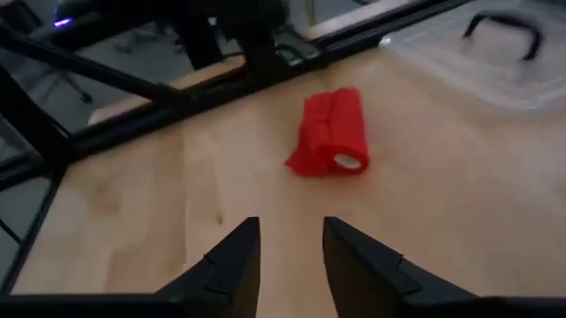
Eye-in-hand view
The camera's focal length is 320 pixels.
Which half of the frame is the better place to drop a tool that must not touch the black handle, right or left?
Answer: left
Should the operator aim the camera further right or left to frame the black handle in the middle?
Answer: right
